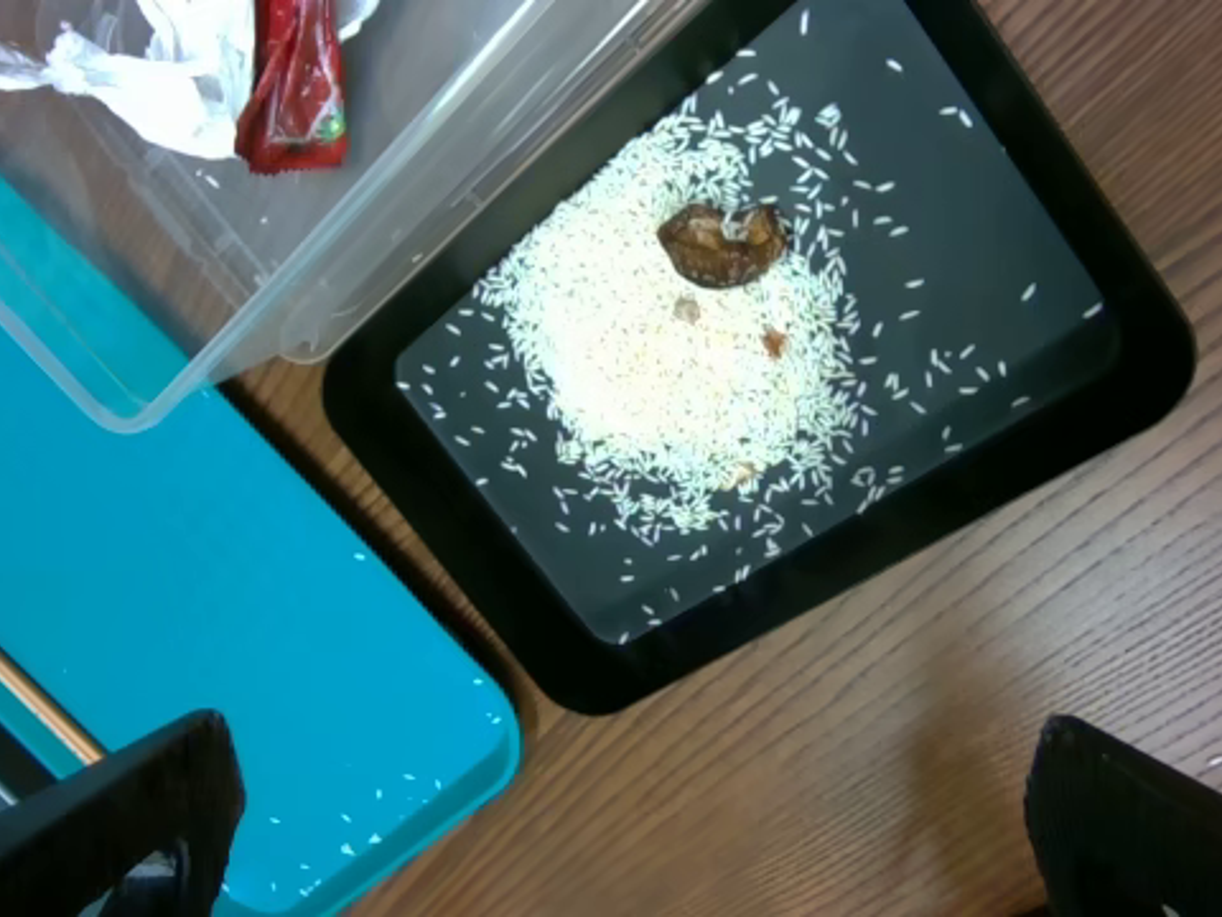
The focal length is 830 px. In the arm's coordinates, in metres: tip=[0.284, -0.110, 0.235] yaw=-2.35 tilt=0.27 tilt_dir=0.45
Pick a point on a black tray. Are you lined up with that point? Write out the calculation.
Black tray: at (1103, 380)
Spot straight below the gripper: (792, 344)
Error right in the picture ≈ 0.109 m
Error up in the picture ≈ -0.005 m
Picture right, in the arm's axes = (cos(yaw), sin(yaw)) = (cos(-2.35), sin(-2.35)) = (-0.703, -0.711)
Picture up, in the arm's axes = (-sin(yaw), cos(yaw)) = (0.711, -0.703)
Move = error right · picture right + error up · picture up = 0.109 · (-0.703, -0.711) + (-0.005) · (0.711, -0.703) = (-0.080, -0.074) m
Goal = tip + move = (0.284, -0.110) + (-0.080, -0.074) = (0.204, -0.184) m
Distance to move = √((-0.080)² + (-0.074)²) = 0.109 m
Lined up (within 0.02 m)? 0.109 ≥ 0.02, so no
